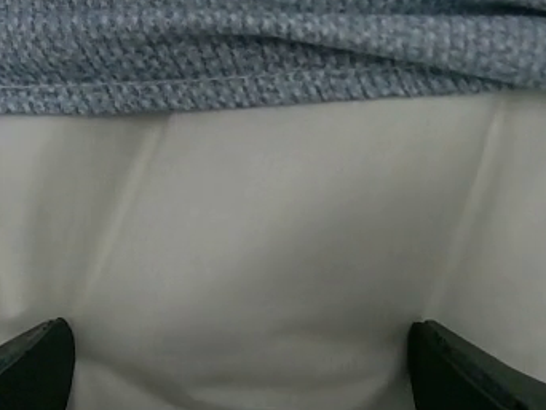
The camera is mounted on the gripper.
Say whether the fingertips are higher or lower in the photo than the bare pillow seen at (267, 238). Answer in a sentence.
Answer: The fingertips are lower in the photo.
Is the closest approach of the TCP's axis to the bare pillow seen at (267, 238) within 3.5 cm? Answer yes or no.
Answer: Yes.
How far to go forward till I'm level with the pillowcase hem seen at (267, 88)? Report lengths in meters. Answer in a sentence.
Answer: To be level with the pillowcase hem seen at (267, 88), the gripper must still advance 0.037 m.
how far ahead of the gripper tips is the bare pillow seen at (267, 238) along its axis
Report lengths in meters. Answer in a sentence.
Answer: The gripper's remaining advance to be level with the bare pillow seen at (267, 238) is 0.012 m.
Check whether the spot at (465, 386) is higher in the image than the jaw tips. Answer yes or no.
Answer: No.
